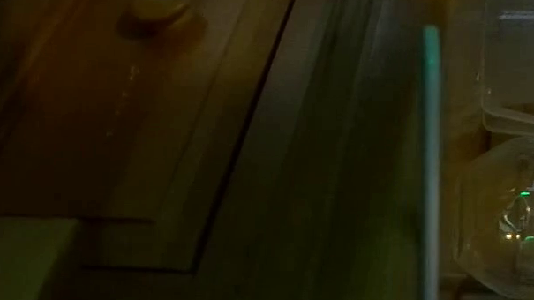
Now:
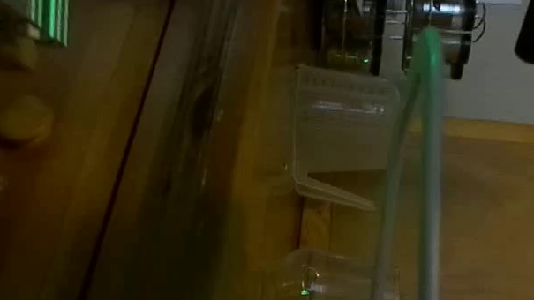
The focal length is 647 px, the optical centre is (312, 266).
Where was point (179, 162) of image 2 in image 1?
[348, 13]
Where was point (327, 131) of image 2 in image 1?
[525, 48]
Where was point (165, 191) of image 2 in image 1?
[329, 51]
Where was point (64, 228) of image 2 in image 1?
[202, 115]
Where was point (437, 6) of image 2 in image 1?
out of view
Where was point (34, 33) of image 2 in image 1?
out of view
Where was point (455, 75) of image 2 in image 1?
out of view
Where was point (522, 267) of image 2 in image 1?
out of view
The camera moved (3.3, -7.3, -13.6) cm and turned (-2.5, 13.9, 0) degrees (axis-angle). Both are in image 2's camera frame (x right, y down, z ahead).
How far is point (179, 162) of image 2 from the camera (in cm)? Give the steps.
Match in image 1: (348, 13)
Lens distortion: small
Without the rotation = (348, 13) rotated by (2.5, -13.9, 0) degrees = (189, -25)
Parallax in y = -25 − 162 = -187 px
Pixels from centre = -25 − 266 = -291 px
Depth = (focal length × move down − pixels from centre × move ahead) / parallax = (647 × (-7.3) − (-291) × (-13.6)) / (-187) = (-4723.1 − 3957.6) / (-187) = -8680.7 / (-187) = 46.4 cm
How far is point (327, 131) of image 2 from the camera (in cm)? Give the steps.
Match in image 1: (525, 48)
Lens distortion: small
Without the rotation = (525, 48) rotated by (2.5, -13.9, 0) degrees = (363, 27)
Parallax in y = 27 − 131 = -104 px
Pixels from centre = 27 − 266 = -239 px
Depth = (focal length × move down − pixels from centre × move ahead) / parallax = (647 × (-7.3) − (-239) × (-13.6)) / (-104) = (-4723.1 − 3250.4) / (-104) = -7973.5 / (-104) = 76.7 cm
